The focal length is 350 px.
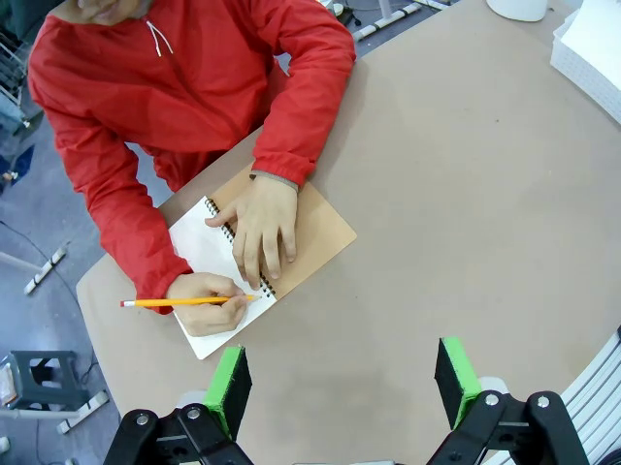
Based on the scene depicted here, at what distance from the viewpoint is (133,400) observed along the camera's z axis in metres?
0.466

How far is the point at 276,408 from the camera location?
0.414 metres

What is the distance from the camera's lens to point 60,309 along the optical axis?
1.678m

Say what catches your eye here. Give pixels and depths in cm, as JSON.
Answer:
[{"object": "notebook", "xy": [310, 243], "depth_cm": 47.3}, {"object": "pencil", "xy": [176, 302], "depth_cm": 41.6}]

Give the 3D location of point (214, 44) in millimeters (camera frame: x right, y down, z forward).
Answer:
(-146, -300, 474)

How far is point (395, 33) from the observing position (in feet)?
5.543

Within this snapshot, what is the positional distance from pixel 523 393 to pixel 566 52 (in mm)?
524

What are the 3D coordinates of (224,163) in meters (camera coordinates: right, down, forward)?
(-0.140, -0.122, 0.558)

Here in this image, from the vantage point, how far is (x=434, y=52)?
529 mm

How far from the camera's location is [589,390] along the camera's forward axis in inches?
12.23

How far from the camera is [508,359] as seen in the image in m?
0.359

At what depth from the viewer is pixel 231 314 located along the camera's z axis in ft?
1.389

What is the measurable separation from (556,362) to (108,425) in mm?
1863

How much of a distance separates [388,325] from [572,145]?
0.392 meters

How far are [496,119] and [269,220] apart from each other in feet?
1.215

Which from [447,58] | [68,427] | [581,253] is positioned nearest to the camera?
[581,253]

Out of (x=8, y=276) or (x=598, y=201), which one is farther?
(x=8, y=276)

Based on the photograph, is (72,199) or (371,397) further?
(72,199)
